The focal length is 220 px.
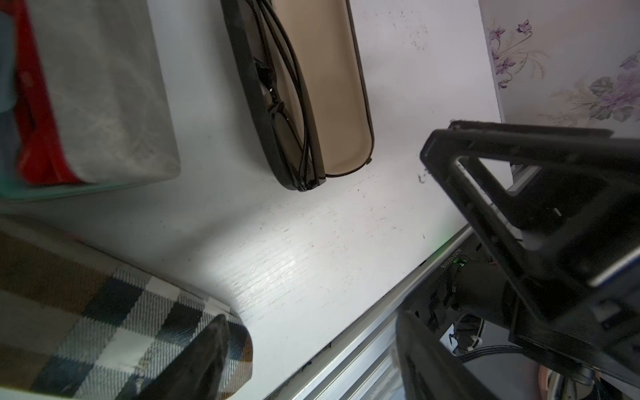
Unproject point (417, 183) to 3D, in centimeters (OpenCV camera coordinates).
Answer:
(12.3, -1.6, 27.6)

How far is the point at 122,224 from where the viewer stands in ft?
0.466

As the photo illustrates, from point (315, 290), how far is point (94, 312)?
0.490ft

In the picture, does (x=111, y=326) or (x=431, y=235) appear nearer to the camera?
(x=111, y=326)

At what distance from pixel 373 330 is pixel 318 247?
0.369 feet

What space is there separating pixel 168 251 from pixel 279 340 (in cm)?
11.2

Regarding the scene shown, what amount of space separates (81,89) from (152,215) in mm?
93

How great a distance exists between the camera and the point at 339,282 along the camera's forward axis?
0.725ft

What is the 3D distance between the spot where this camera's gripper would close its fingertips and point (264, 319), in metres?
0.110

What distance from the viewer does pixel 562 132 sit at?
0.275 feet

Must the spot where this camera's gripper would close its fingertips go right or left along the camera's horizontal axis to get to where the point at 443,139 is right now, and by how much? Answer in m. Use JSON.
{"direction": "right", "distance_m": 0.054}

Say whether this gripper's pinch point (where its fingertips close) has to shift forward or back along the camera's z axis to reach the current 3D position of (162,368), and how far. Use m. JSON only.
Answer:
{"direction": "forward", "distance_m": 0.025}

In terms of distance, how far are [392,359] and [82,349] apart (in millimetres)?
267

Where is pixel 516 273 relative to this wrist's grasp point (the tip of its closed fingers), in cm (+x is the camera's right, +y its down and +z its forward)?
(8.9, -1.9, 0.4)

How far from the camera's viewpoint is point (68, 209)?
0.430 ft

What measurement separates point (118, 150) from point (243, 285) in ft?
0.419

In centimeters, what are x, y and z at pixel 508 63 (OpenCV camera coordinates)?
(36.3, -23.8, 42.4)

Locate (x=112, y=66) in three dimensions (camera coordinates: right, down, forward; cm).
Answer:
(-7.4, -4.4, 8.0)

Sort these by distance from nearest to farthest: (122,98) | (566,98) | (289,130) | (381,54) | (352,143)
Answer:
(122,98), (289,130), (352,143), (381,54), (566,98)

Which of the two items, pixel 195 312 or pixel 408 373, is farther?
pixel 195 312

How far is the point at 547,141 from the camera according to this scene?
0.077 meters

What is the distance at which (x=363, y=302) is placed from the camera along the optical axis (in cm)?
23.5

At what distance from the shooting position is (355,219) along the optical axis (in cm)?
23.1

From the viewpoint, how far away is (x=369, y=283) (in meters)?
0.239

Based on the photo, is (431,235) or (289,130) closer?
(289,130)

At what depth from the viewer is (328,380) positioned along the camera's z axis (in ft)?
0.701

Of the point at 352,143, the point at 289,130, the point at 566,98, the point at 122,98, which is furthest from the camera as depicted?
the point at 566,98
